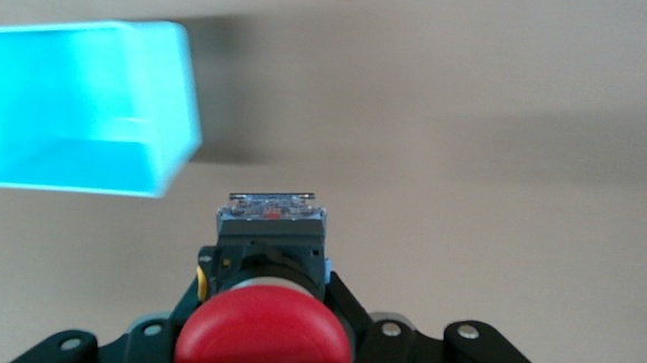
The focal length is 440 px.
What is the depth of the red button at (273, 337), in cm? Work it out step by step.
Real size ≈ 3.7 cm
Opposite edges: (178, 337), (348, 337)
Size in pixels = 348 - 178 = 170 px
Distance = focal length · real size / size in pixels = 440 · 3.7 / 170 = 9.6 cm
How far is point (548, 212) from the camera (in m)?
0.291
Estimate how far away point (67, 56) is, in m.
0.340
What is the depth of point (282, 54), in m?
0.299
